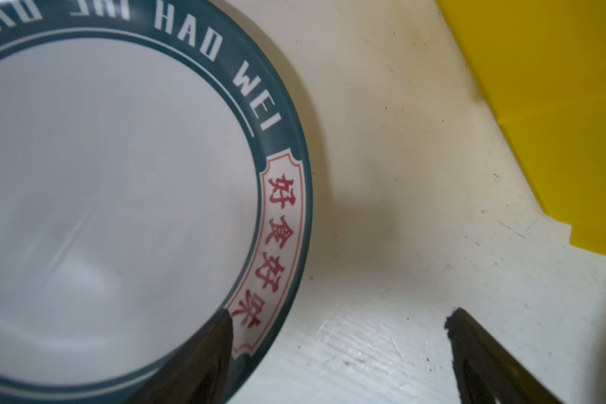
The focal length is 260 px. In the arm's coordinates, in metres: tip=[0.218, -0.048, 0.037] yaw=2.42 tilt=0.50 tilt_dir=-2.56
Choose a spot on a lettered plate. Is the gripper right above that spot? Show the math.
Lettered plate: pixel (144, 197)
Spot straight below the gripper: (330, 287)
Gap right in the picture: about -0.084 m
Gap up in the picture: about 0.042 m
Picture right, in the arm's axes = (cos(yaw), sin(yaw)) = (cos(2.42), sin(2.42)) = (-0.751, 0.661)
Picture up, in the arm's axes = (-sin(yaw), cos(yaw)) = (-0.661, -0.751)
Move = gap right * picture right + gap up * picture up = -0.084 * (-0.751, 0.661) + 0.042 * (-0.661, -0.751) = (0.035, -0.087) m
New position = tip + move = (0.218, -0.048) + (0.035, -0.087) = (0.253, -0.135) m
Distance to move = sqrt(0.035^2 + (-0.087)^2) = 0.094 m
Lined up (within 0.02 m)? 0.094 >= 0.02, so no
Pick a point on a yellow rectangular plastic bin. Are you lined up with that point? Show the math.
Yellow rectangular plastic bin: pixel (579, 33)
Spot straight below the gripper: (330, 287)
Gap right in the picture: about 0.071 m
Gap up in the picture: about 0.090 m
Picture right, in the arm's axes = (cos(yaw), sin(yaw)) = (cos(2.42), sin(2.42)) = (-0.751, 0.661)
Picture up, in the arm's axes = (-sin(yaw), cos(yaw)) = (-0.661, -0.751)
Move = gap right * picture right + gap up * picture up = 0.071 * (-0.751, 0.661) + 0.090 * (-0.661, -0.751) = (-0.113, -0.021) m
New position = tip + move = (0.218, -0.048) + (-0.113, -0.021) = (0.105, -0.069) m
Distance to move = sqrt((-0.113)^2 + (-0.021)^2) = 0.115 m
Lined up (within 0.02 m)? 0.115 >= 0.02, so no
